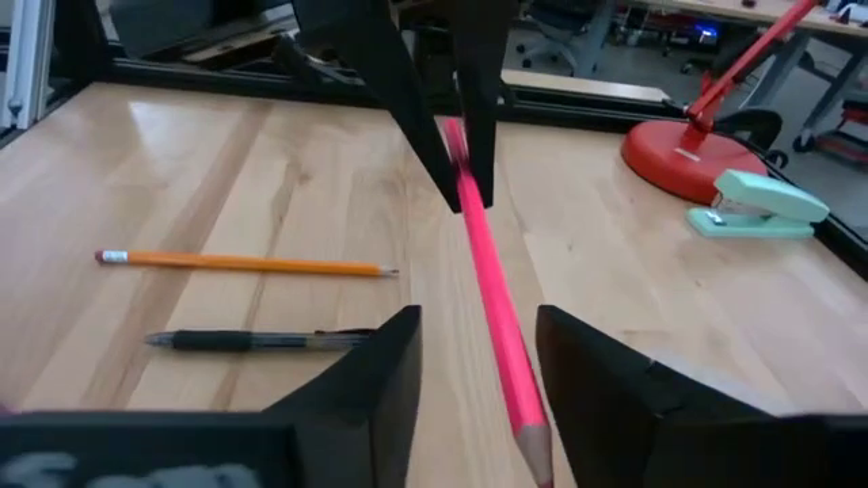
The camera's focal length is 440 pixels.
Question: Would moving the black pen located at <219, 340> a bit to the left, as the camera sees it, bring it sideways closer to the pink pencil located at <529, 420>?
Answer: no

Question: If the pink pencil located at <529, 420> shifted slightly left in the frame, would the horizontal distance between the pink pencil located at <529, 420> and the black pen located at <219, 340> shrink?
Answer: yes

Question: Which of the black pen located at <219, 340> or the orange pencil located at <179, 259> would a wiper moving upward from the image's bottom border reach sooner?
Answer: the black pen

Question: Sorting the pink pencil located at <529, 420> and the orange pencil located at <179, 259> by pixel row counted from the top, largest first, which ends up first in the list: the pink pencil located at <529, 420> or the orange pencil located at <179, 259>?
Answer: the pink pencil

Question: If a second camera were placed far out along the first camera's view direction, facing back at it, which object would it see as more distant, the pink pencil located at <529, 420> or the orange pencil located at <179, 259>?
Answer: the pink pencil

